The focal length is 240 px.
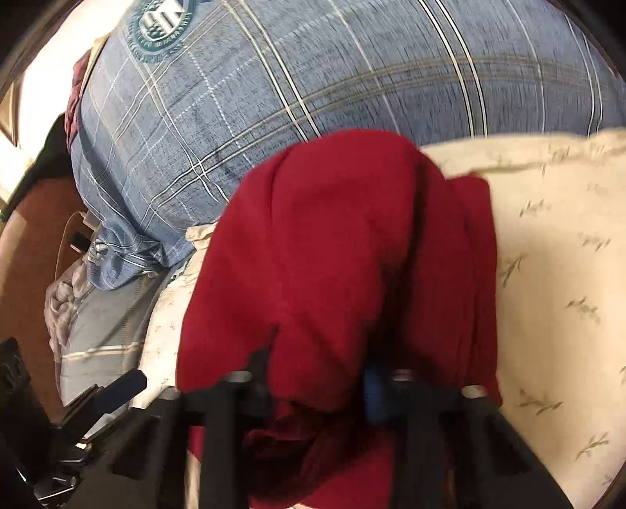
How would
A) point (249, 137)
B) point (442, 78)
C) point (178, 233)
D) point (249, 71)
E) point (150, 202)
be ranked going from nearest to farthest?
point (442, 78) → point (249, 71) → point (249, 137) → point (150, 202) → point (178, 233)

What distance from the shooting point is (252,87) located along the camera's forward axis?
0.181 m

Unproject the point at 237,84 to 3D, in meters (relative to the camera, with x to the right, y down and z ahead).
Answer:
(-0.081, -0.185, 0.181)

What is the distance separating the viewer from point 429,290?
9.9 centimetres

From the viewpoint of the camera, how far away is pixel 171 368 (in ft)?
0.755

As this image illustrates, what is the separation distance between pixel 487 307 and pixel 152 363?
15.06 inches

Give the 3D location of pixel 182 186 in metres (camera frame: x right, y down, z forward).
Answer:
(-0.188, -0.113, 0.284)

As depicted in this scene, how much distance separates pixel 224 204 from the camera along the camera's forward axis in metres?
0.297

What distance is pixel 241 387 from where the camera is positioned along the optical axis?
7.2cm

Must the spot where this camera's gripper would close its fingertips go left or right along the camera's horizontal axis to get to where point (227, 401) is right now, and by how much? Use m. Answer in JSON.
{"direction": "left", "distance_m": 0.029}

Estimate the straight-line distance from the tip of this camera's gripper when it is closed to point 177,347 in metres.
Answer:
0.209

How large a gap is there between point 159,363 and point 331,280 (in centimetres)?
29.4

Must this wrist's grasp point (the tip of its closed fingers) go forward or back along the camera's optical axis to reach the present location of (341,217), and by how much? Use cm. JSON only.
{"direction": "back", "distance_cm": 2.4}

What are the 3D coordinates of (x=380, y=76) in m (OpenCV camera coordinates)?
(0.052, -0.158, 0.147)

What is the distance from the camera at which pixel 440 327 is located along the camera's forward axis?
0.093 meters

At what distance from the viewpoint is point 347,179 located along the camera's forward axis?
11.2cm

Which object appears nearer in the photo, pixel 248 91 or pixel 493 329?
pixel 493 329

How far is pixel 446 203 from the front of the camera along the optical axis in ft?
0.371

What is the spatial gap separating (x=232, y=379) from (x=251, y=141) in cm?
23.0

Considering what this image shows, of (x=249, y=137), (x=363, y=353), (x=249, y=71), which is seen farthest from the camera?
(x=249, y=137)

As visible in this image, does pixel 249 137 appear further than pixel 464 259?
Yes

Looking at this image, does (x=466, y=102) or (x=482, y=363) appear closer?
(x=482, y=363)

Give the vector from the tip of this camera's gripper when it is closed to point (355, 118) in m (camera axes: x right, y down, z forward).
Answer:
(0.032, -0.169, 0.053)

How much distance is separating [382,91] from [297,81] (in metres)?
0.076

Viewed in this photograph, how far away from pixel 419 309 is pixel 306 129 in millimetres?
189

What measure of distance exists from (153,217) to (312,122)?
327mm

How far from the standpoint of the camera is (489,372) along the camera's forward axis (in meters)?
0.085
